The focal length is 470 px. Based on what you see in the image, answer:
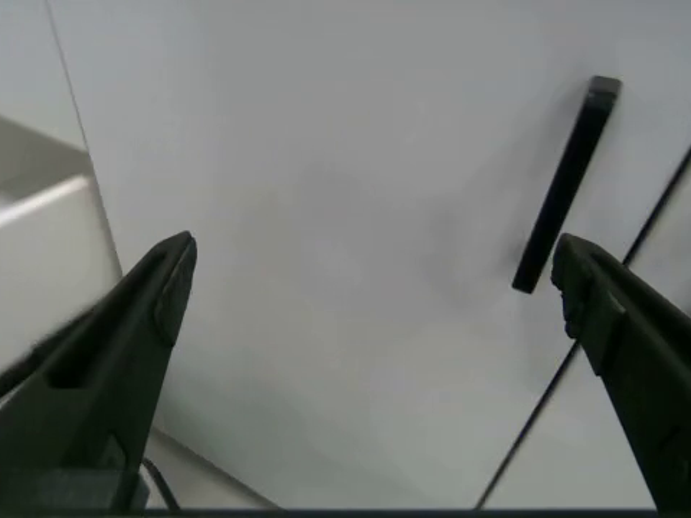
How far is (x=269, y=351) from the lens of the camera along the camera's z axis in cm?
41.4

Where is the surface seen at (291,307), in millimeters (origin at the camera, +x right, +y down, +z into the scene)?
(-43, 38, 368)

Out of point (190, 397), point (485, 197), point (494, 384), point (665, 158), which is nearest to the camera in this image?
point (665, 158)

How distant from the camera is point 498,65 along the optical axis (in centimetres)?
20.8

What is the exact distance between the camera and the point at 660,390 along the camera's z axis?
0.084m

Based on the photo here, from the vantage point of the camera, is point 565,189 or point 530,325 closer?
point 565,189

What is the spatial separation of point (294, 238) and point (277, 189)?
0.037 m

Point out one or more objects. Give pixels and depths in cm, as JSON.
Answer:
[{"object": "upright black handle", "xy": [563, 187], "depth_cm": 20.2}, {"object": "plain white cabinet door", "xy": [317, 216], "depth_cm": 30.5}]

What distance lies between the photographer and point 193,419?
579mm

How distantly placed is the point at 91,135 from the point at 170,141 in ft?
0.313

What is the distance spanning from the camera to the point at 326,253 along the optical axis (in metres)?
0.320

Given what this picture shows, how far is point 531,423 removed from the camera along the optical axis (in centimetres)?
32.1

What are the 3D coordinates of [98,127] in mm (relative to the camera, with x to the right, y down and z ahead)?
(-197, -105, 372)

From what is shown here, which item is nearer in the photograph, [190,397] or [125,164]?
[125,164]

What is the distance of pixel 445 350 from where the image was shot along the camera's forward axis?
1.031ft

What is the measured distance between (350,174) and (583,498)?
27.9 cm

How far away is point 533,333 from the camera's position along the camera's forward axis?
0.900ft

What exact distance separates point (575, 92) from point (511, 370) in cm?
17.2
